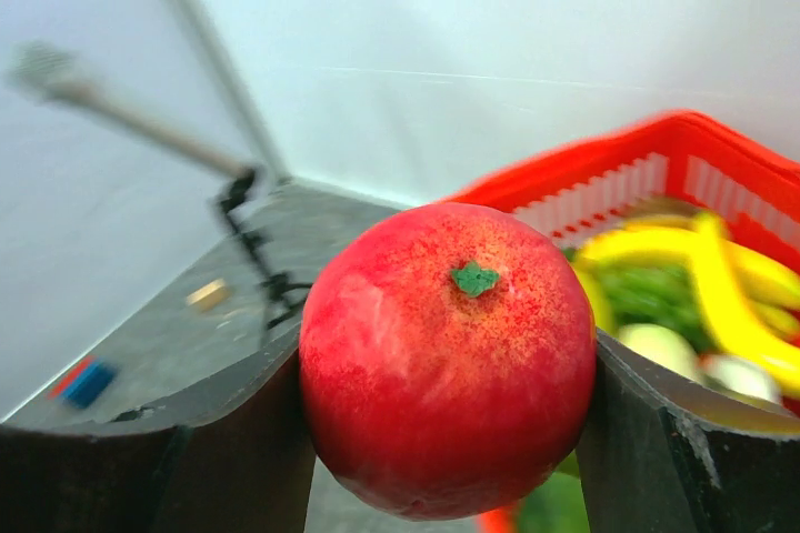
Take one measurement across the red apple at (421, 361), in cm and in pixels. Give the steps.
Actual span ≈ 6.4 cm
Opposite edges: (300, 361), (595, 361)
Span in pixels = 595 - 300 = 295 px
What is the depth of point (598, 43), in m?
0.50
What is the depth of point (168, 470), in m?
0.06
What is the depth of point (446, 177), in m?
0.77
